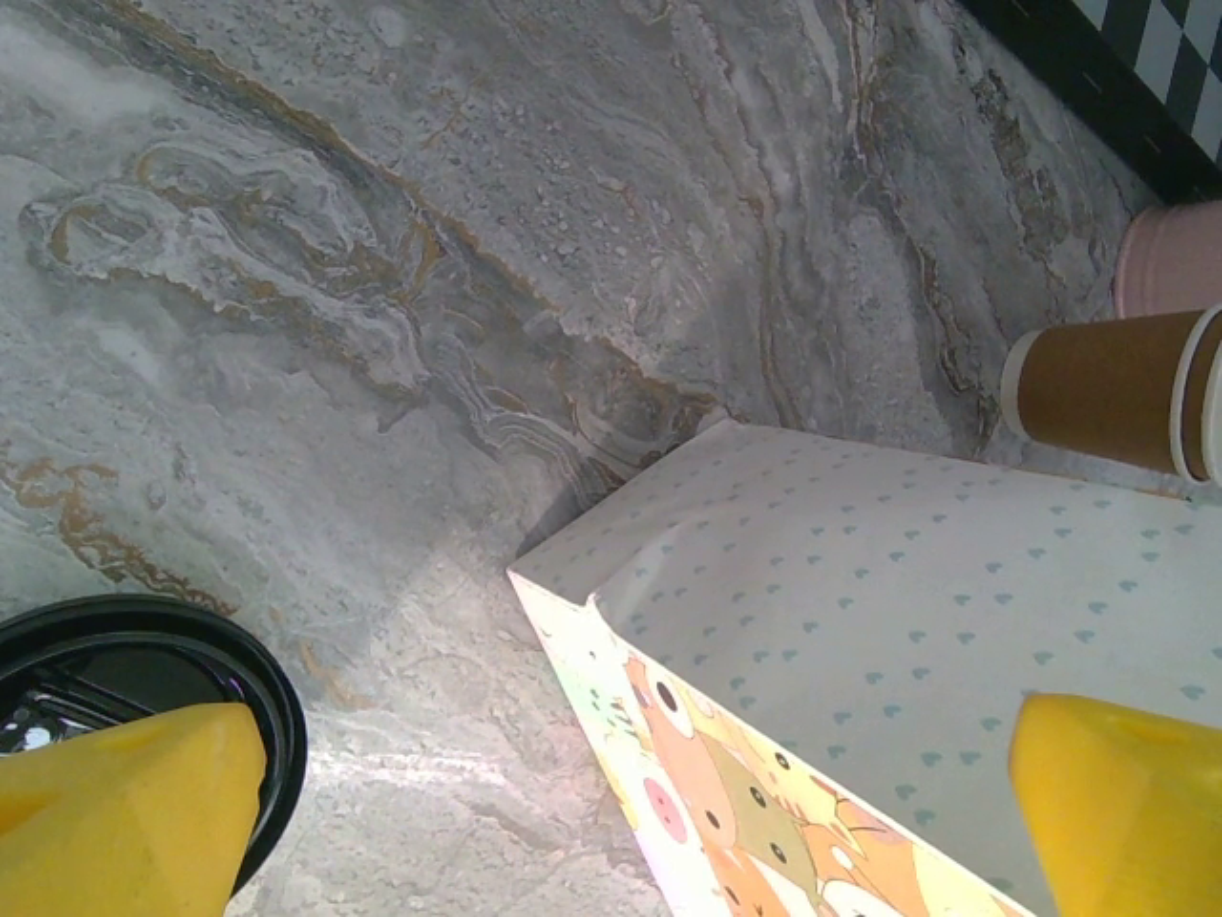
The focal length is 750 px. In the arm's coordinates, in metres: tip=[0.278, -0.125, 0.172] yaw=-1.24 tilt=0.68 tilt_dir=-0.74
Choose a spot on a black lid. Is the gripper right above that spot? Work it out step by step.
Black lid: at (107, 660)
Spot straight below the gripper: (322, 518)
Error right in the image ≈ -0.056 m
Error up in the image ≈ -0.027 m
Image right, in the arm's axes = (cos(yaw), sin(yaw)) = (cos(-1.24), sin(-1.24)) = (0.325, -0.946)
Image up, in the arm's axes = (-sin(yaw), cos(yaw)) = (0.946, 0.325)
Move = error right * image right + error up * image up = -0.056 * (0.325, -0.946) + (-0.027) * (0.946, 0.325) = (-0.044, 0.044) m
Goal = tip + move = (0.278, -0.125) + (-0.044, 0.044) = (0.234, -0.081) m
Distance to move = sqrt((-0.044)^2 + 0.044^2) = 0.062 m
Lined up (within 0.02 m)? 0.062 >= 0.02, so no
